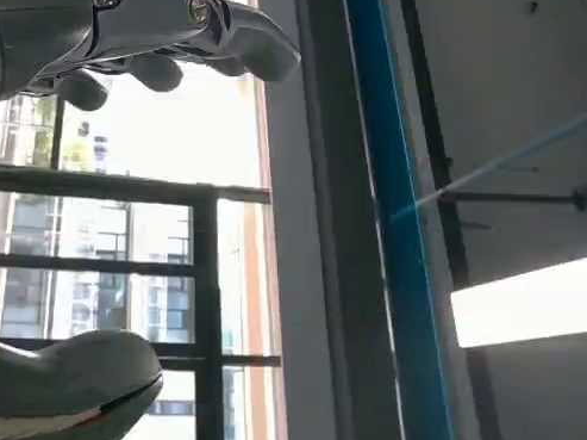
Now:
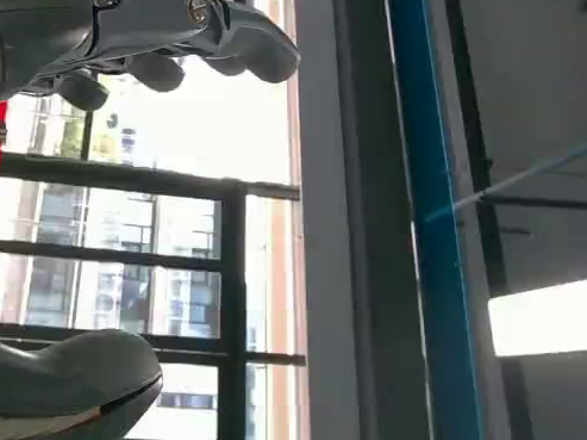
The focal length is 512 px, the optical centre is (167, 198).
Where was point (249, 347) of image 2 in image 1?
[225, 351]
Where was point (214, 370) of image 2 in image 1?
[192, 375]
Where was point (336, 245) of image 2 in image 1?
[307, 245]
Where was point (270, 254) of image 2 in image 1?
[244, 257]
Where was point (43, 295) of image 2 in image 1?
[17, 306]
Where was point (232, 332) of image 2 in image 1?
[208, 336]
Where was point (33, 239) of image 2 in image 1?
[6, 250]
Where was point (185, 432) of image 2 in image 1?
[165, 439]
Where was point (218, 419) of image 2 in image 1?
[197, 424]
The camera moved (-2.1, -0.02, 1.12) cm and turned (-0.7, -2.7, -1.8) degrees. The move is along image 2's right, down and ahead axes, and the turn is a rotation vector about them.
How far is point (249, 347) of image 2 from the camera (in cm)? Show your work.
Match in image 1: (225, 351)
Lens distortion: small
Without the rotation = (225, 351) rotated by (0.7, 2.7, 1.8) degrees = (245, 347)
Disparity in x = 245 - 249 = -4 px, too small to triangulate
Depth ≈ 277.9 cm
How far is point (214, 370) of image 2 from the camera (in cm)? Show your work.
Match in image 1: (192, 375)
Lens distortion: small
Without the rotation = (192, 375) rotated by (0.7, 2.7, 1.8) degrees = (211, 370)
Disparity in x = 211 - 214 = -3 px, too small to triangulate
Depth ≈ 269.0 cm
